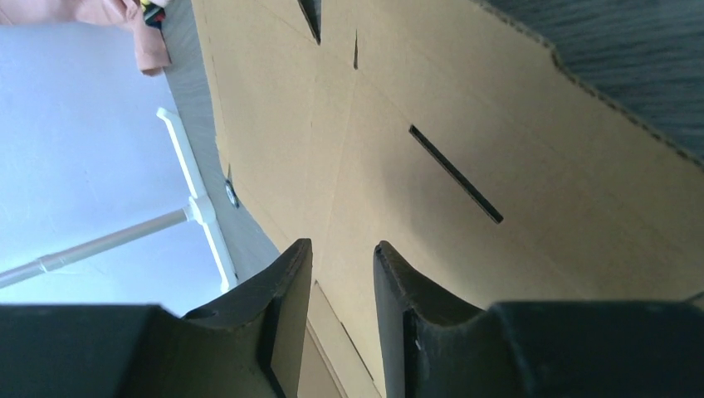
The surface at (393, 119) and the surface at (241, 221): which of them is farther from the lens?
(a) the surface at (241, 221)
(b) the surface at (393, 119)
(a)
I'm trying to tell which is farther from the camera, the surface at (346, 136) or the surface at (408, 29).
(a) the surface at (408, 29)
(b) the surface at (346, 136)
(b)
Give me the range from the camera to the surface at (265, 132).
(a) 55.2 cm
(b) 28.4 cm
(b)
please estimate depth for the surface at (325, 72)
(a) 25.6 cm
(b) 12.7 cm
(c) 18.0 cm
(c)
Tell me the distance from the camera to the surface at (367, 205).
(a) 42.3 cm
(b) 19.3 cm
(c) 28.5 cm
(b)
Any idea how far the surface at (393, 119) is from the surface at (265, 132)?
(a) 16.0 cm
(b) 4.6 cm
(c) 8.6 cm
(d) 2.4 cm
(a)
